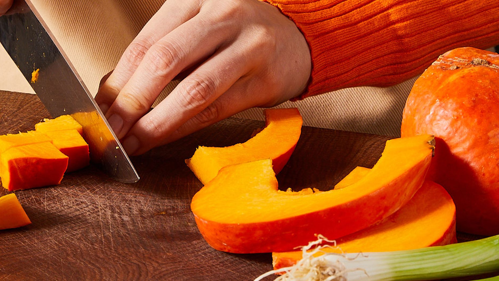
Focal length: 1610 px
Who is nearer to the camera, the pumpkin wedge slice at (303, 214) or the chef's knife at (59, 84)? the pumpkin wedge slice
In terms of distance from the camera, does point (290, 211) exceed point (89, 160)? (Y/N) N
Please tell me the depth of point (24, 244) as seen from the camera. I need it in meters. ~0.897 metres
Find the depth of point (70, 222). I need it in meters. ~0.928 metres
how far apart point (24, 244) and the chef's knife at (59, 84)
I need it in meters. ~0.157 metres
